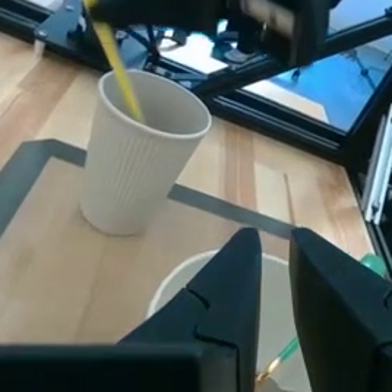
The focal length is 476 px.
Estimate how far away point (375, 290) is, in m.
0.073
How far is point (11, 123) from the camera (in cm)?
43.8
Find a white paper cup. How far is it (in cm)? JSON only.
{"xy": [136, 166], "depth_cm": 33.9}
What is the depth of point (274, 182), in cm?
55.6
